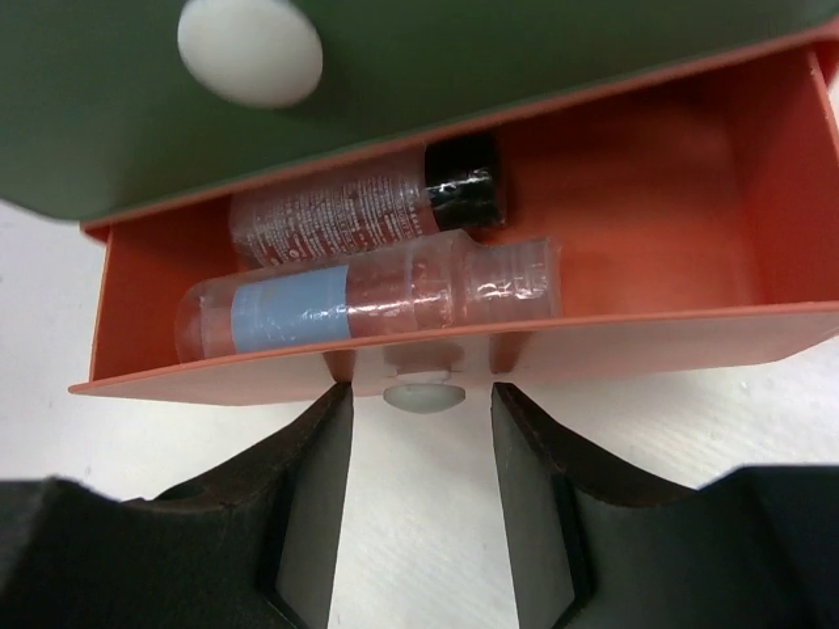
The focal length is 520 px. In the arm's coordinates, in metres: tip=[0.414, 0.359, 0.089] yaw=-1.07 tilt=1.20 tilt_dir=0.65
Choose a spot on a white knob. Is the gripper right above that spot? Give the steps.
White knob: pixel (422, 395)
Spot straight below the gripper: (425, 401)
Offset right in the picture ≈ -0.002 m
Offset up in the picture ≈ 0.002 m
Picture right, in the arm's axes = (cos(yaw), sin(yaw)) = (cos(-1.07), sin(-1.07)) = (0.480, -0.877)
Picture up, in the arm's axes = (-sin(yaw), cos(yaw)) = (0.877, 0.480)
Move = offset right × picture right + offset up × picture up = -0.002 × (0.480, -0.877) + 0.002 × (0.877, 0.480) = (0.001, 0.003) m
Goal = tip + move = (0.414, 0.359) + (0.001, 0.003) = (0.415, 0.362) m
Distance to move = √(0.001² + 0.003²) = 0.003 m
Lined up (within 0.02 m)? 0.003 < 0.02, so yes
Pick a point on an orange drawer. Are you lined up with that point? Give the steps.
Orange drawer: pixel (682, 334)
Spot straight below the gripper: (425, 401)
Offset right in the picture ≈ 0.069 m
Offset up in the picture ≈ 0.005 m
Picture right, in the arm's axes = (cos(yaw), sin(yaw)) = (cos(-1.07), sin(-1.07)) = (0.480, -0.877)
Picture up, in the arm's axes = (-sin(yaw), cos(yaw)) = (0.877, 0.480)
Move = offset right × picture right + offset up × picture up = 0.069 × (0.480, -0.877) + 0.005 × (0.877, 0.480) = (0.038, -0.058) m
Goal = tip + move = (0.414, 0.359) + (0.038, -0.058) = (0.452, 0.301) m
Distance to move = √(0.038² + (-0.058)²) = 0.069 m
Lined up (within 0.02 m)? 0.069 ≥ 0.02, so no
